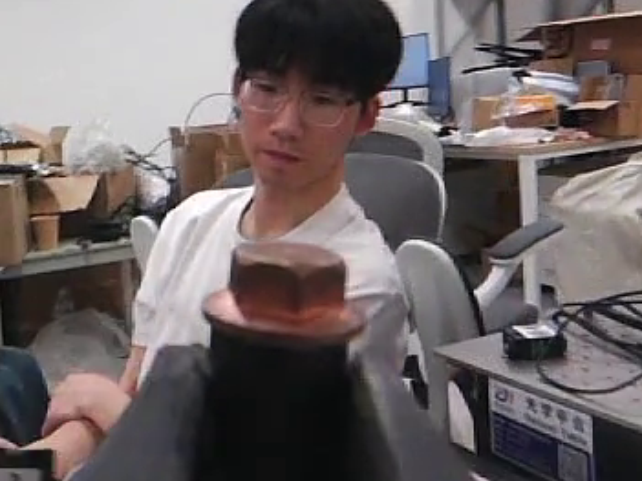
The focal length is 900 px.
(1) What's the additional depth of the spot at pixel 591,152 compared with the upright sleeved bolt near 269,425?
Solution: About 3.74 m further away.
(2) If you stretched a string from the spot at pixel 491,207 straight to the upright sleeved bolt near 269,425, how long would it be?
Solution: About 3.83 m, straight-line.
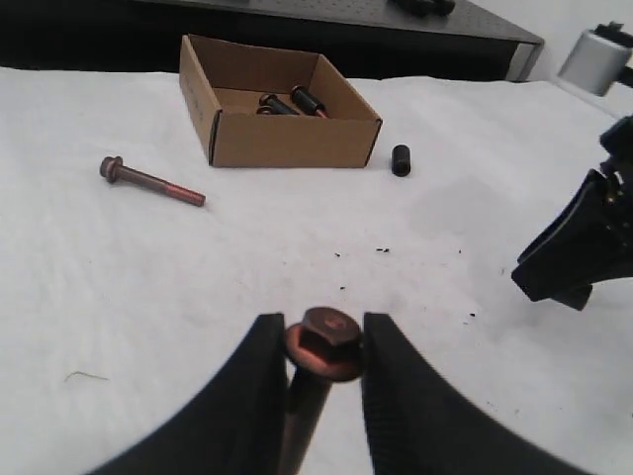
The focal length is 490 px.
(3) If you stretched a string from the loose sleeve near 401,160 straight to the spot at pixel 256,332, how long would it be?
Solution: About 0.38 m, straight-line.
